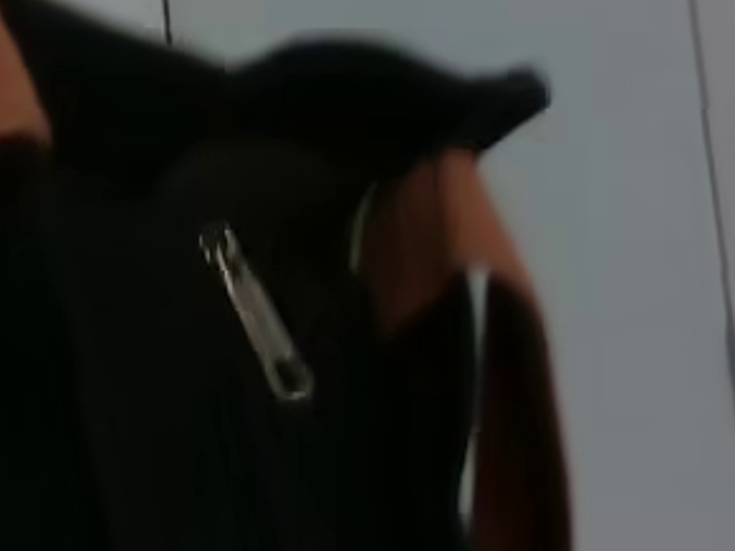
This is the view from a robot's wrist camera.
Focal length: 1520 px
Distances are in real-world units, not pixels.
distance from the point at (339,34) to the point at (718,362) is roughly 304 mm
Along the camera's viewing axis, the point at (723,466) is 673 mm out.
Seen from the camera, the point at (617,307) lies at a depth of 713 mm.
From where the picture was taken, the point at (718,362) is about 670 mm away.
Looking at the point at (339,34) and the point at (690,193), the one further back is the point at (339,34).
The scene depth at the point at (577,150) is 729 mm.
